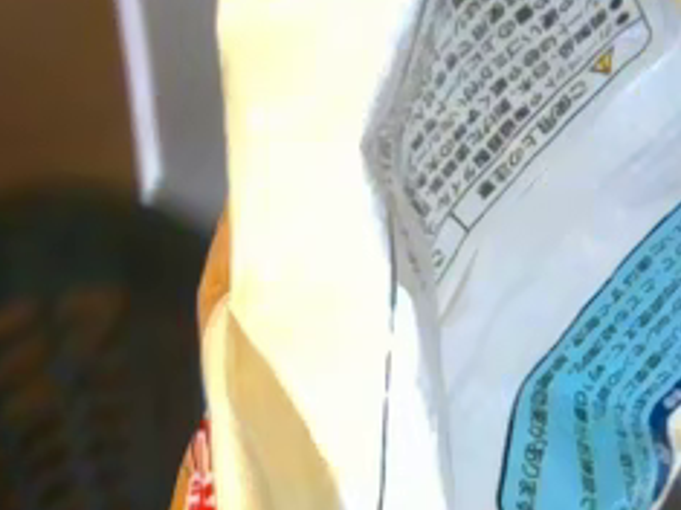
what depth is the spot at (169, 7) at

Approximately 60.6 centimeters.

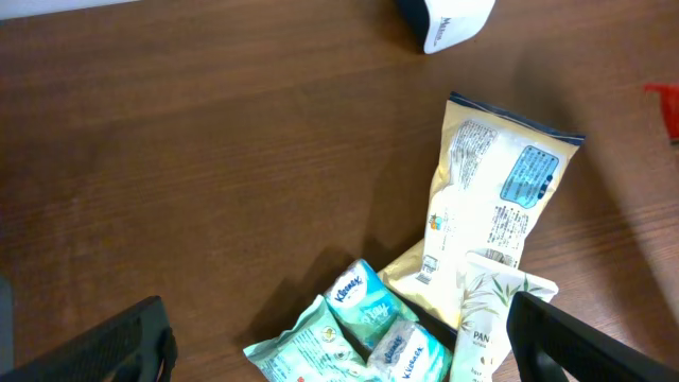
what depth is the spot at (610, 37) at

Approximately 45.7 centimeters.

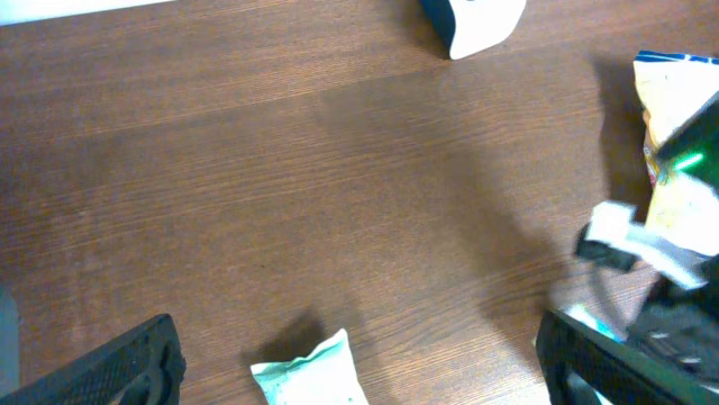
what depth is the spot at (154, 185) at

Approximately 35.1 centimeters.

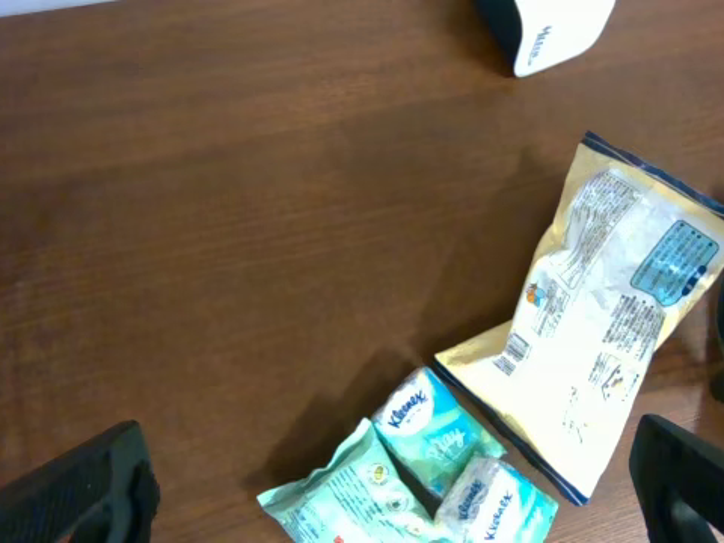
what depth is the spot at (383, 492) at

Approximately 29.3 centimeters.

